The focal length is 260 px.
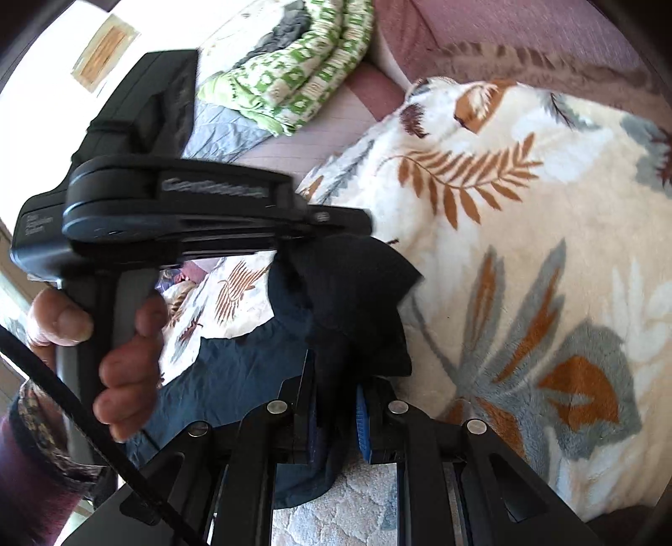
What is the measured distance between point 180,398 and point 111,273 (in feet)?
0.93

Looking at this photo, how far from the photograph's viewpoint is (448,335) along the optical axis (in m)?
0.13

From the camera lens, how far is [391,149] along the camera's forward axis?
0.26 meters

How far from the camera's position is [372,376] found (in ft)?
0.34

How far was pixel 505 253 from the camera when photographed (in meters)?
0.13

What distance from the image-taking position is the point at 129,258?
0.08 metres

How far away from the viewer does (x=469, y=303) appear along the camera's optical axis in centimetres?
13.1

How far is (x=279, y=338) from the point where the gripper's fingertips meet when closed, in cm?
11.5

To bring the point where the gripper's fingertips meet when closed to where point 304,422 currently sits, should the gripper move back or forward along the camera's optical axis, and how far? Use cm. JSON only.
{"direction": "back", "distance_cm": 5.5}

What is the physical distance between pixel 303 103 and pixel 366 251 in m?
0.48

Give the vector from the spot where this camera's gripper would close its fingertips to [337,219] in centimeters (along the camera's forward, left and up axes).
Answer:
(0.1, -0.1, 7.3)

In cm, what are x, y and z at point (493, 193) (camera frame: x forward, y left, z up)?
(16.2, -12.5, 7.4)

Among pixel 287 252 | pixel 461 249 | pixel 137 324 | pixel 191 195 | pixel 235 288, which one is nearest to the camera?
pixel 191 195

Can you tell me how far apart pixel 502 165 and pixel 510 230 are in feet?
0.28

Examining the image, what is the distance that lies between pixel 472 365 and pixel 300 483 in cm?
11.8

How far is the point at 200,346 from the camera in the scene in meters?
0.32

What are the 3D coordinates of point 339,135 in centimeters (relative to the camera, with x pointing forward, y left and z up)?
(51.2, -1.8, 34.9)

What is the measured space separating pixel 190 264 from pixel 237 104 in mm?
476

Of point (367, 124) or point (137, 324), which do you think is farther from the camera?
point (367, 124)

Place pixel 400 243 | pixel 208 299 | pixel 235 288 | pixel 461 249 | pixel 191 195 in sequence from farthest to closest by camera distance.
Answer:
pixel 208 299, pixel 235 288, pixel 400 243, pixel 461 249, pixel 191 195

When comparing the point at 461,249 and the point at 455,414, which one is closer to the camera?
the point at 455,414

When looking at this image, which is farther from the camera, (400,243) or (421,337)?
(400,243)

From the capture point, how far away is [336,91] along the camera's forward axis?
1.493 ft

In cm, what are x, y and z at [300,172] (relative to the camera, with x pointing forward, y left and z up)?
(56.1, 7.4, 27.4)

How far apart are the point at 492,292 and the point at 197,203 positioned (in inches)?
5.60

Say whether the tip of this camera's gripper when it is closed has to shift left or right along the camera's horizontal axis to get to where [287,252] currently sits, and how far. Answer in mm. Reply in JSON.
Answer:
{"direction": "left", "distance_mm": 23}

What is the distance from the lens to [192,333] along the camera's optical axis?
0.45 m
